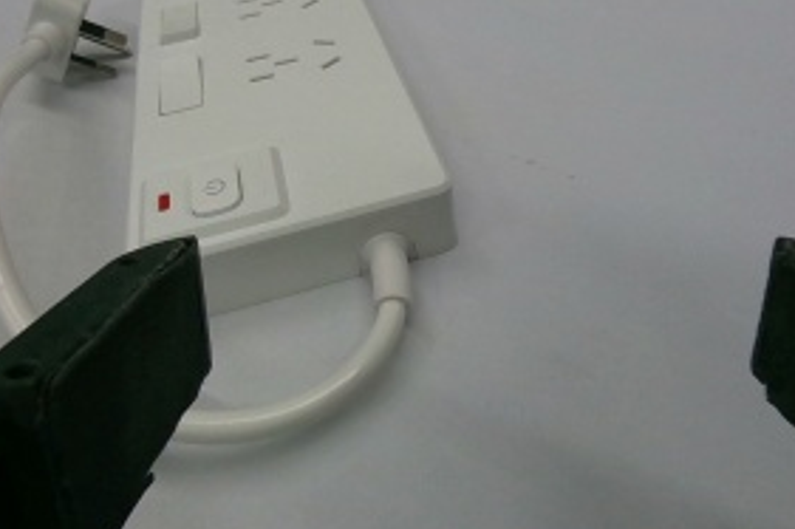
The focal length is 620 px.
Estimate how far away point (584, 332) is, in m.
0.155
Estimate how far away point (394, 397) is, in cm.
14.7
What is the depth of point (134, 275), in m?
0.080
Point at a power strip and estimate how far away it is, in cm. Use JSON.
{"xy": [289, 168], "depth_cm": 17.0}
